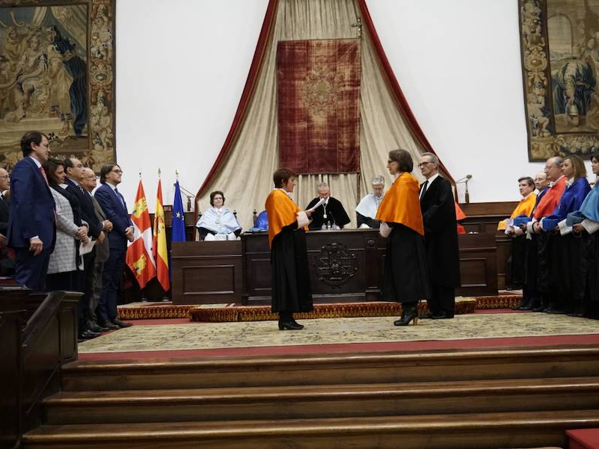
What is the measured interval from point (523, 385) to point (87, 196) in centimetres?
406

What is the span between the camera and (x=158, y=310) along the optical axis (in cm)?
836

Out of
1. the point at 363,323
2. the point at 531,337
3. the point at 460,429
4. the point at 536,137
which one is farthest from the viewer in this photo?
the point at 536,137

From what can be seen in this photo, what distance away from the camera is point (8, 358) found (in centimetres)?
355

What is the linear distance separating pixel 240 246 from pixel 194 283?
826 millimetres

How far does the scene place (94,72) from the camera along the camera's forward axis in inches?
445

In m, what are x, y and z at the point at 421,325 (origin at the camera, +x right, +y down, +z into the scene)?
(1.15, 0.95, 6.02)

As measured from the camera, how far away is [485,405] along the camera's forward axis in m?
3.82

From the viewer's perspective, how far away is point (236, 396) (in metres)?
3.87

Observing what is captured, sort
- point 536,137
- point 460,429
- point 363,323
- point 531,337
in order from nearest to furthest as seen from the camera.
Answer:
point 460,429
point 531,337
point 363,323
point 536,137

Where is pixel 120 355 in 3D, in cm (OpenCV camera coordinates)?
(-130, 95, 468)

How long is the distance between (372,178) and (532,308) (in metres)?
4.24

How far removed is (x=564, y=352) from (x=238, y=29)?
8.98 metres

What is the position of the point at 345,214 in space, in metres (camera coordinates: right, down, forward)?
(0.70, -0.15, 9.84)

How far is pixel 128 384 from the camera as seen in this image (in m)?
4.14

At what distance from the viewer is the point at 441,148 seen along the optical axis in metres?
11.0

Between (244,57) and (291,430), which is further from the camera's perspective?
(244,57)

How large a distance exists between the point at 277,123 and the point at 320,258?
378 centimetres

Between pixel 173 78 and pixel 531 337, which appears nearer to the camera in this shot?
pixel 531 337

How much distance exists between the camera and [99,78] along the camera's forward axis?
1131cm

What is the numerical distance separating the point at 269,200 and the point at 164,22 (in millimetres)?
6734

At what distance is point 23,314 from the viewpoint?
4.00 metres

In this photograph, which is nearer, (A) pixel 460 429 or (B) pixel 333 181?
(A) pixel 460 429
